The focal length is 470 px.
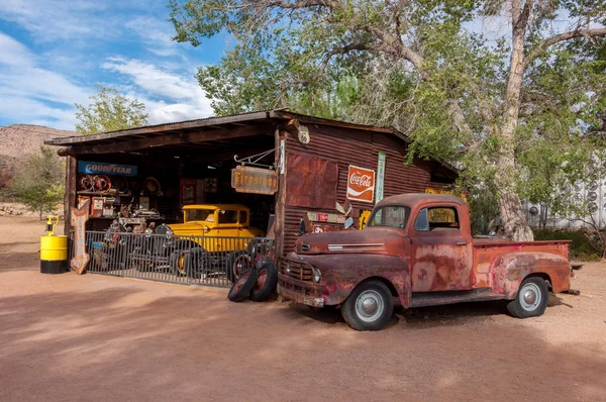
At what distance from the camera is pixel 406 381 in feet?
15.3

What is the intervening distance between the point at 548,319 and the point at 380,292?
3.11m

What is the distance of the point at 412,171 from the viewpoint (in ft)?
41.6

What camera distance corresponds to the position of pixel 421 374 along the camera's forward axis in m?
4.88

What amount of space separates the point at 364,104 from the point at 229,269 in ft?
26.7

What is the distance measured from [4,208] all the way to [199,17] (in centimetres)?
3257

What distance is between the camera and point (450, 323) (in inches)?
286

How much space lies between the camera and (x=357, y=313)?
649 cm

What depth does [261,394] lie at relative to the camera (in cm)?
420

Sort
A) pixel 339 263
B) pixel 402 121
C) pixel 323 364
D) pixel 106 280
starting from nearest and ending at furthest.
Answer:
pixel 323 364, pixel 339 263, pixel 106 280, pixel 402 121

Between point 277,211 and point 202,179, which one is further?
point 202,179

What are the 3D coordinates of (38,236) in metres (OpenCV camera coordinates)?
(-13.56, 1.84, 24.23)

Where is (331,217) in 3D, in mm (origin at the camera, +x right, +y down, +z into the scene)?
(625, 362, 10250)

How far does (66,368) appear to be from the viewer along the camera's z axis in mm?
4828

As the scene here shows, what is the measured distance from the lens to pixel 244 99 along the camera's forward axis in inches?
733

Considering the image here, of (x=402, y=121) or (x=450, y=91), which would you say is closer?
(x=450, y=91)

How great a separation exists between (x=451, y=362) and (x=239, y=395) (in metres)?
2.50

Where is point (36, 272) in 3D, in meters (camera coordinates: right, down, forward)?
(-6.87, 1.84, 12.18)

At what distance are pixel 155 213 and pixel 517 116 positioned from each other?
35.8 ft

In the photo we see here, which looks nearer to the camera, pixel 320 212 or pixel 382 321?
pixel 382 321

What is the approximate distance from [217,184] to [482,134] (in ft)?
27.5

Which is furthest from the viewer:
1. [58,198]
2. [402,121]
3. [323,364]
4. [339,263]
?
[58,198]

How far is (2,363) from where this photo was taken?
16.4 feet
